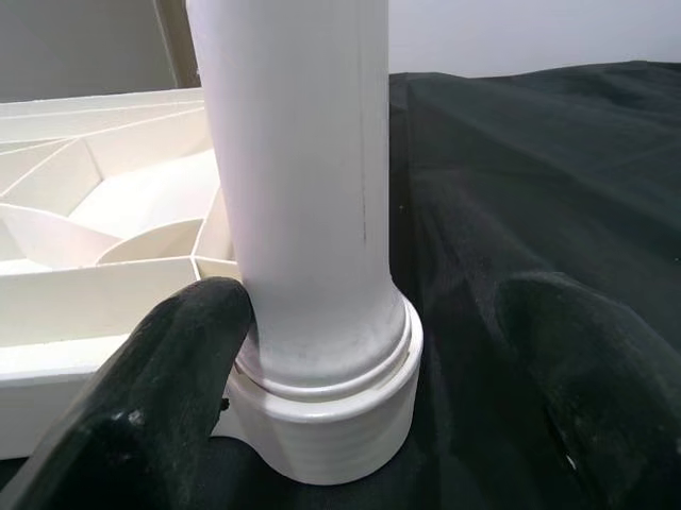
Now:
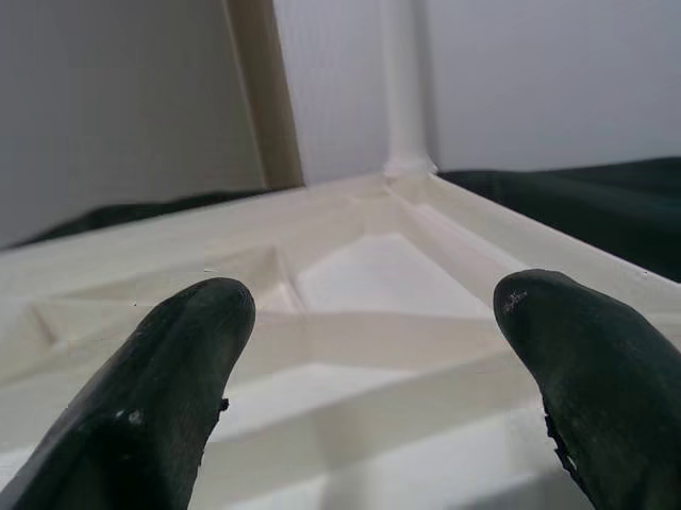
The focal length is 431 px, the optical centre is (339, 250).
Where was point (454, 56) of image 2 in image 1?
out of view
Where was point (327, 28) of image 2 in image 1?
out of view
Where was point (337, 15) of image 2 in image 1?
out of view
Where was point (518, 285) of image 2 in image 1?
on the gripper
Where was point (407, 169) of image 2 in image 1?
hidden
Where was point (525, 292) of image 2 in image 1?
on the gripper
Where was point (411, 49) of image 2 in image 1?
out of view
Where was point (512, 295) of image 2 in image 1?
on the gripper
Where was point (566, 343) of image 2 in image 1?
on the gripper
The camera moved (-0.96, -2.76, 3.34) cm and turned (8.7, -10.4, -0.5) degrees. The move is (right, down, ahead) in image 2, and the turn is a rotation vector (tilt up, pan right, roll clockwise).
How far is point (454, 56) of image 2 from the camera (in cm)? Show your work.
Same point in image 1: out of view, so can't triangulate
Estimated depth ~ 42.9 cm
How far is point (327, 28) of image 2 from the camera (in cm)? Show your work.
Same point in image 1: out of view, so can't triangulate
Estimated depth ~ 46.0 cm
